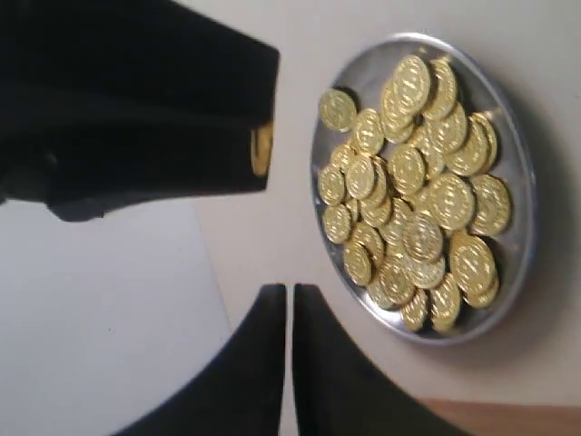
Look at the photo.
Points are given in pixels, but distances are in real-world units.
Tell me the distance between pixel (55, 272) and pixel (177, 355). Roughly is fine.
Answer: 8 inches
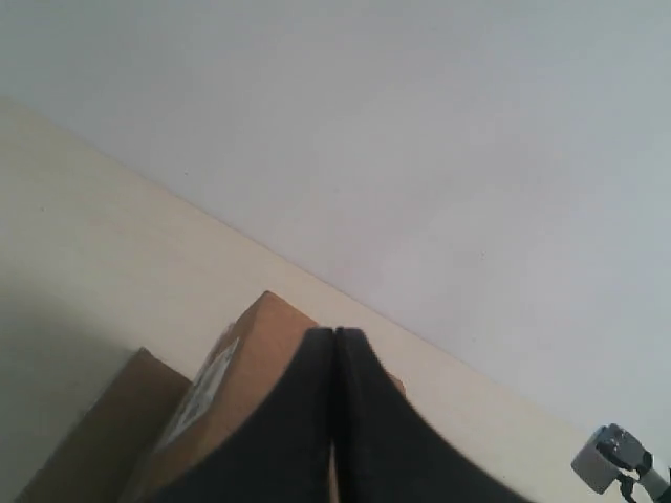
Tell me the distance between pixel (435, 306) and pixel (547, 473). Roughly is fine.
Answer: 10 inches
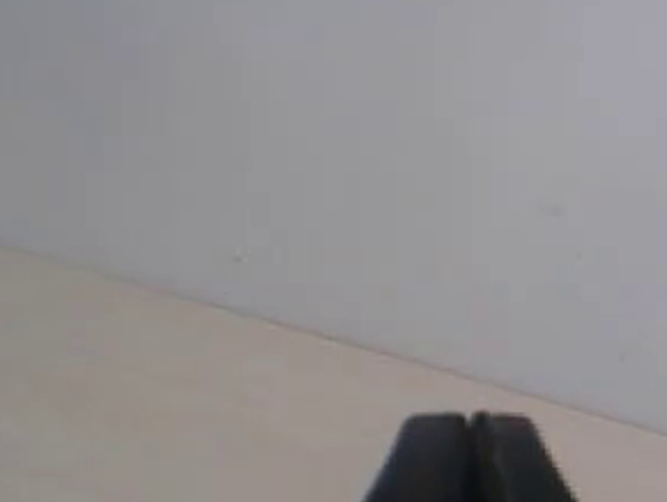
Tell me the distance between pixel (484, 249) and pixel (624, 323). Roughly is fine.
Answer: 4 inches
